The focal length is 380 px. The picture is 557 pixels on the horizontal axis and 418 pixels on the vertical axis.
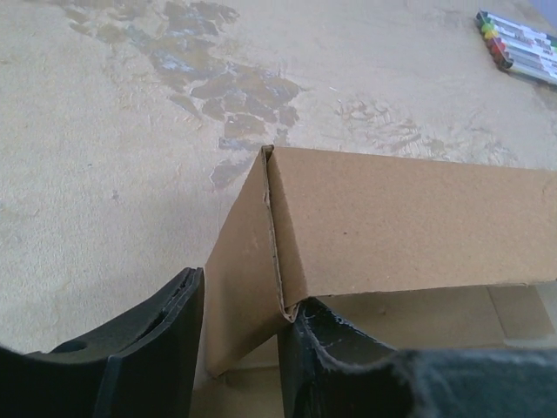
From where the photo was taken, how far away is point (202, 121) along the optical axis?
228 mm

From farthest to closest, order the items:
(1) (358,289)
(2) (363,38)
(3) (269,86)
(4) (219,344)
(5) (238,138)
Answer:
(2) (363,38), (3) (269,86), (5) (238,138), (4) (219,344), (1) (358,289)

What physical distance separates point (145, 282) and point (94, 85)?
0.403 feet

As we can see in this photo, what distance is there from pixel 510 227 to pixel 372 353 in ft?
0.29

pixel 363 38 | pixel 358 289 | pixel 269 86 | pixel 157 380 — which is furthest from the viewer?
pixel 363 38

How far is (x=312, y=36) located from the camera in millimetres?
318

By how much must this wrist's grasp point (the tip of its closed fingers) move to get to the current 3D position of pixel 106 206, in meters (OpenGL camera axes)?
(-0.068, 0.027, -0.031)

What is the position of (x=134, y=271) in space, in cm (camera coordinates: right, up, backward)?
(-6.6, -2.9, -16.8)

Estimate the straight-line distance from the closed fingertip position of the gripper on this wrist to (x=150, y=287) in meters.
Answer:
0.05

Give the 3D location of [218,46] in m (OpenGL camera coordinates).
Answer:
(-0.044, 0.117, -0.268)

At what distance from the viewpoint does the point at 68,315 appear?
149mm

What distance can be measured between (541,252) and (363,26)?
0.30 metres

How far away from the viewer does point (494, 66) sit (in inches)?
16.36

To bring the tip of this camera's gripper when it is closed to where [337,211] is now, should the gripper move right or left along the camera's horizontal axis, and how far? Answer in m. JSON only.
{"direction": "right", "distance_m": 0.033}

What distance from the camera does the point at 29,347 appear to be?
0.455 feet

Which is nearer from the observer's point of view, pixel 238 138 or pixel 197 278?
pixel 197 278

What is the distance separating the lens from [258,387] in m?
0.16

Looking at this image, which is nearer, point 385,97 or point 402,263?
point 402,263

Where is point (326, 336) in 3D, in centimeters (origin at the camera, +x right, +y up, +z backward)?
(1.0, -2.7, -8.0)

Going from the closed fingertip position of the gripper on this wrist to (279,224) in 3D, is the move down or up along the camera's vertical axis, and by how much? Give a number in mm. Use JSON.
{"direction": "up", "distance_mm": 22}

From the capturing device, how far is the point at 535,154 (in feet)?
1.16

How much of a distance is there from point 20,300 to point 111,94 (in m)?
0.12

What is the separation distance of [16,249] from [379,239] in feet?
0.49

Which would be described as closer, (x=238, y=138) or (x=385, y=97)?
(x=238, y=138)

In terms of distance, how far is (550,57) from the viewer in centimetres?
44.5

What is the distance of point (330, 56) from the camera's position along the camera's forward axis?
0.31 meters

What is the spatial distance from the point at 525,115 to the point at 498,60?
7.5cm
